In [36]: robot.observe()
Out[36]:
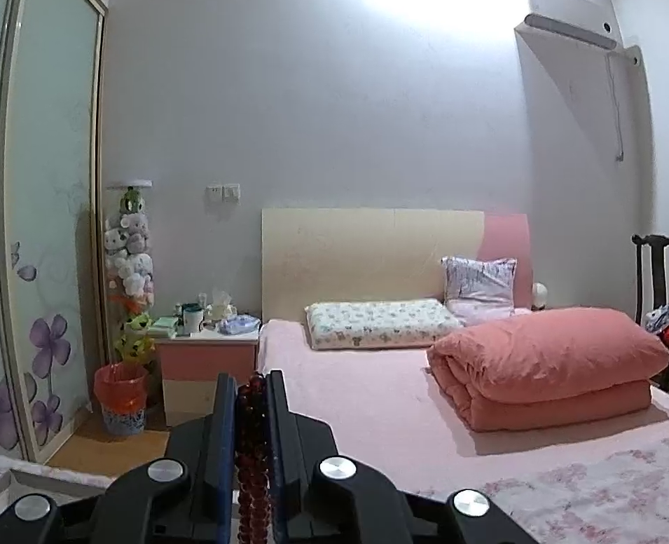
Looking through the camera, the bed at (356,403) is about 1.3 m away.
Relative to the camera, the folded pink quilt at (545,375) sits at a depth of 1.0 m.
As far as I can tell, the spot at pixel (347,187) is 2.2 m from the camera.
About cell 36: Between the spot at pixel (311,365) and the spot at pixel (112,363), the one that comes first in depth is the spot at pixel (311,365).
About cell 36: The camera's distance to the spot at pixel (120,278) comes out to 1.9 m.
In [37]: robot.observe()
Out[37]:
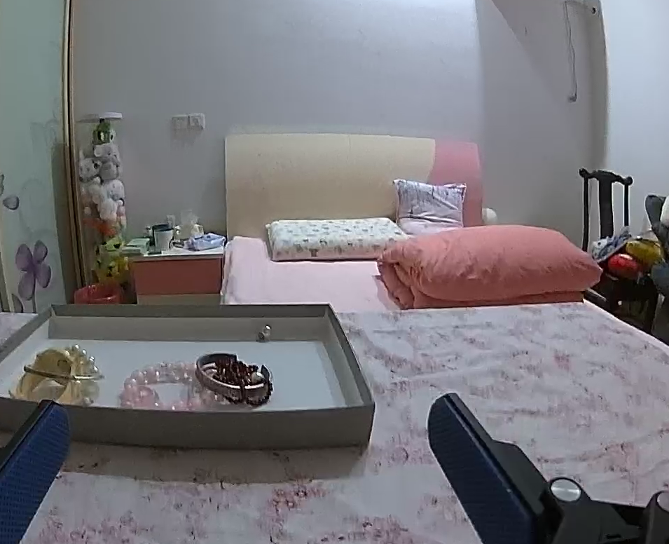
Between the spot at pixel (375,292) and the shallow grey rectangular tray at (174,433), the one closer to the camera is the shallow grey rectangular tray at (174,433).
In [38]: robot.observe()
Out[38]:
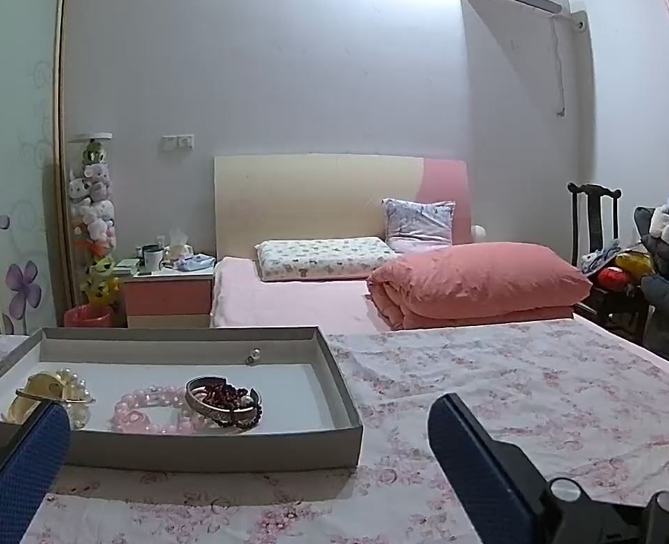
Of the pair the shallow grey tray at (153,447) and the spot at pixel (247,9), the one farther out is the spot at pixel (247,9).
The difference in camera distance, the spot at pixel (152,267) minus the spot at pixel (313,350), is 1.6 m.
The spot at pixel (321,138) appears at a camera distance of 2.3 m.
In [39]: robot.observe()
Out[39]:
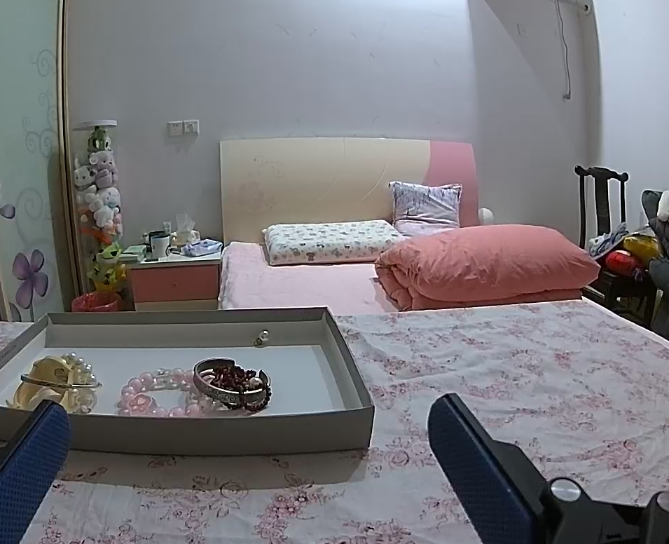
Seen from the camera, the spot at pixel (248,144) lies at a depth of 2.2 m.
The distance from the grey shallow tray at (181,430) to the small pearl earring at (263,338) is 0.2 m.
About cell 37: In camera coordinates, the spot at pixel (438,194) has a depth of 2.3 m.
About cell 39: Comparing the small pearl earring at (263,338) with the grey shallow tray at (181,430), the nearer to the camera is the grey shallow tray.
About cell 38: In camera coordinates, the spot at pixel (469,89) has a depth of 2.5 m.
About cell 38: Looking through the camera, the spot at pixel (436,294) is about 1.3 m away.
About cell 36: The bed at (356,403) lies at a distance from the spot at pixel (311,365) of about 0.3 m.
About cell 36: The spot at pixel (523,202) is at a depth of 2.3 m.
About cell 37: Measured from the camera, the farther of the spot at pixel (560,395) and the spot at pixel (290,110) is the spot at pixel (290,110).
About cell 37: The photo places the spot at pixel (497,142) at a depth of 2.5 m.
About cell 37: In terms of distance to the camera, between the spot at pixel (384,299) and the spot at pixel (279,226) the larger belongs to the spot at pixel (279,226).
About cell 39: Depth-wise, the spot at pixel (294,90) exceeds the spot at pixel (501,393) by 1.9 m.
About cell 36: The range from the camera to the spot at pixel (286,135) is 2.1 m.
